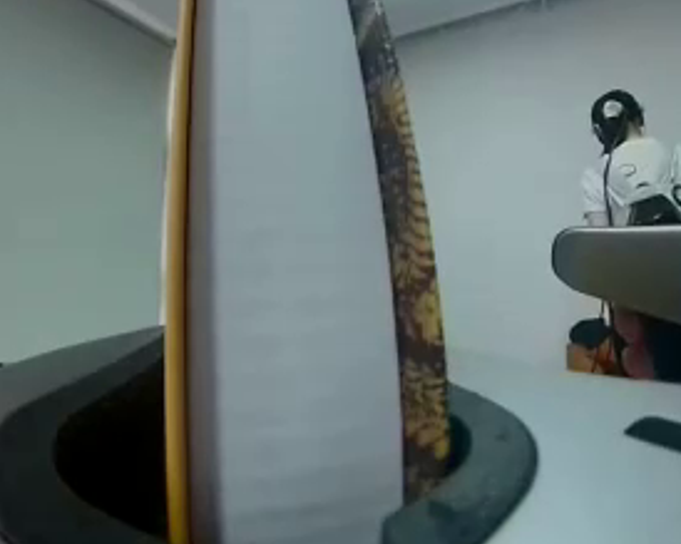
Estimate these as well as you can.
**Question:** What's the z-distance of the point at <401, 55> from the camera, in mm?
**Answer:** Around 2512 millimetres

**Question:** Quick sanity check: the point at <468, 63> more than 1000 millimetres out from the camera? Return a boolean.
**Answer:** True

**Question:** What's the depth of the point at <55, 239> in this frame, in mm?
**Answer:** Around 1477 millimetres

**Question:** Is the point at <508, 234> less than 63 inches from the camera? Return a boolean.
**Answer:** False

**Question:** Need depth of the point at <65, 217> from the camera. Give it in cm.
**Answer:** Around 151.1 centimetres

